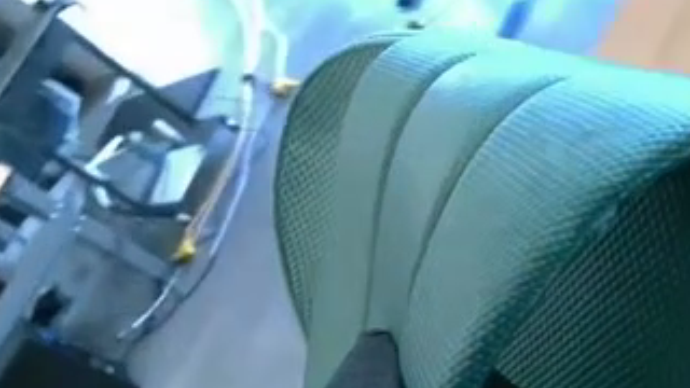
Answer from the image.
If I'm looking through this camera, how far away is the surface at (678, 42)? Give it in m. roughly 0.404 m
How far is the surface at (59, 173) beyond the surface at (645, 151) as seen from the camera? Give it in m. roughly 3.197 m
From the camera's point of view, which is nearer: the surface at (468, 132) or the surface at (261, 42)? the surface at (468, 132)
Estimate, in the real 3D scene, the distance from the surface at (678, 42) to the surface at (458, 348). Give it in m. roughly 0.383 m
What's the z-distance of the surface at (458, 348) from the camera? Give it in m. roughly 0.081 m
